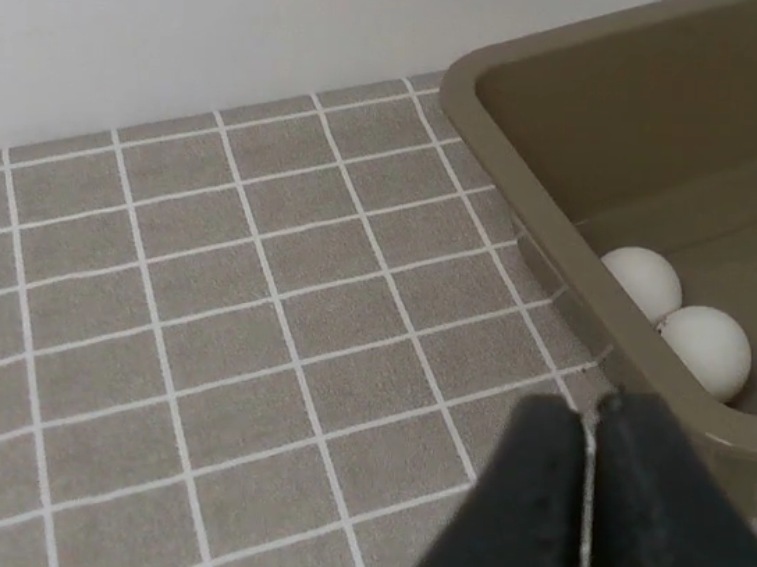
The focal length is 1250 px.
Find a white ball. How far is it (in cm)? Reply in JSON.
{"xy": [700, 330], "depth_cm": 47.6}
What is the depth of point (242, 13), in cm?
58.7
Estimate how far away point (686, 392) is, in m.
0.376
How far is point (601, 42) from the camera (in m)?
0.518
